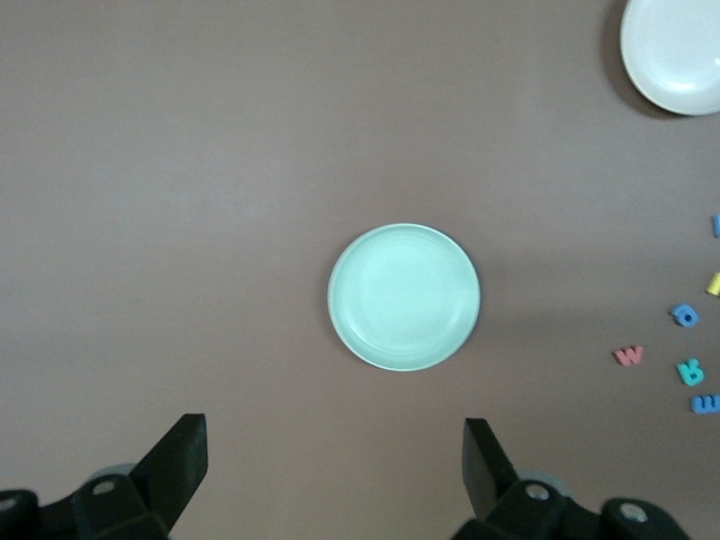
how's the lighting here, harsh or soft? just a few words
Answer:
soft and fairly even
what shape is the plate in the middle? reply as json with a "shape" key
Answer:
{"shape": "round"}
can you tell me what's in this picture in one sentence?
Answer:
a mint green plate sits on a plain greyish-brown surface, with part of a white plate in the top right corner, some small colourful letter-shaped pieces on the right and black gripper parts along the bottom.
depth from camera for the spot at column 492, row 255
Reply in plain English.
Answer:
The spot at column 492, row 255 has a depth from the camera of 600 mm.
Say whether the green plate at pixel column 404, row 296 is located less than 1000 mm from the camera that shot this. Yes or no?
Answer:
Yes.
